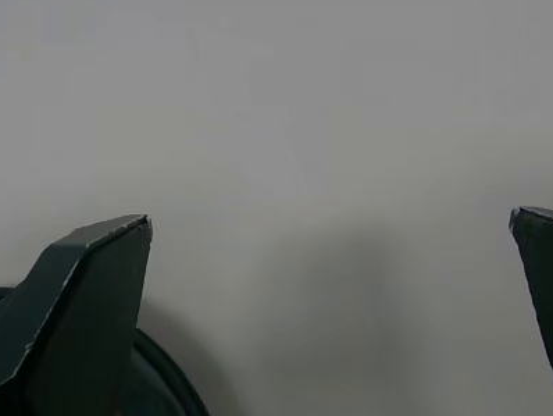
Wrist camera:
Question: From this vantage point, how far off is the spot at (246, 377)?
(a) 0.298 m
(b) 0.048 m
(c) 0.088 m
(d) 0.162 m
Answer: (d) 0.162 m

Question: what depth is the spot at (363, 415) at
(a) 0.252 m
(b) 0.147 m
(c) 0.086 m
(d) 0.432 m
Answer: (b) 0.147 m

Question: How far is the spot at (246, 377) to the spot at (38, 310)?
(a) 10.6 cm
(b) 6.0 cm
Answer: (a) 10.6 cm

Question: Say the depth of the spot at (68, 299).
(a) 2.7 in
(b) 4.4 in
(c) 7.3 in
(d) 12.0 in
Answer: (a) 2.7 in

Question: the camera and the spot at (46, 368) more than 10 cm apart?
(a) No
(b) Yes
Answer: (a) No

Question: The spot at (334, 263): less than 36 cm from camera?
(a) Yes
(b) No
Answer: (a) Yes

